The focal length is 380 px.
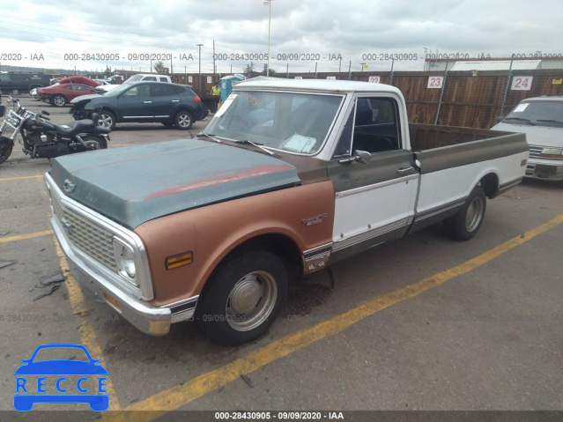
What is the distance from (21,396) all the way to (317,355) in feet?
6.42

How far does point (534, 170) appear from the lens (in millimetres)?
7717

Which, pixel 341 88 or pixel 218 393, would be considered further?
pixel 341 88

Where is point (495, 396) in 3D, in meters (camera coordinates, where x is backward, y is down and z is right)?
(-2.52, 1.24, 1.42)

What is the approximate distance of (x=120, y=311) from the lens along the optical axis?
7.85ft

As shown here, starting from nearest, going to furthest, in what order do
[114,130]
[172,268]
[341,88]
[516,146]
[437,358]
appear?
[172,268], [437,358], [341,88], [516,146], [114,130]

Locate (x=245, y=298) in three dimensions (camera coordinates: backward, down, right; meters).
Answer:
(-2.80, 0.64, -0.27)

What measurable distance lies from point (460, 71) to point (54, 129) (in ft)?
44.4

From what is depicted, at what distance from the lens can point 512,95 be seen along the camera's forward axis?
13.0 m

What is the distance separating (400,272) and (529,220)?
320cm

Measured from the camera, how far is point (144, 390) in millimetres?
2468

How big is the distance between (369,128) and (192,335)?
97.7 inches

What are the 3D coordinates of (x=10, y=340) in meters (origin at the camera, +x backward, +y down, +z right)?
(-2.85, 0.97, -2.04)

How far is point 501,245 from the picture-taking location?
4.99m

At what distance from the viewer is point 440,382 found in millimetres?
2626

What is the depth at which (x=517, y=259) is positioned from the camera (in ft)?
15.1

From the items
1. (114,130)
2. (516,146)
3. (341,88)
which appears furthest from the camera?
(114,130)

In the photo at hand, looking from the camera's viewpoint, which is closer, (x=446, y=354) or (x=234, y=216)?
(x=234, y=216)

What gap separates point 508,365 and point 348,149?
2065 millimetres

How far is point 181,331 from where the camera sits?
9.97ft

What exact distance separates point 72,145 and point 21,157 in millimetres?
1967

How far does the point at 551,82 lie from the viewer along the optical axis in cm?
1223

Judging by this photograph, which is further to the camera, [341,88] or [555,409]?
[341,88]
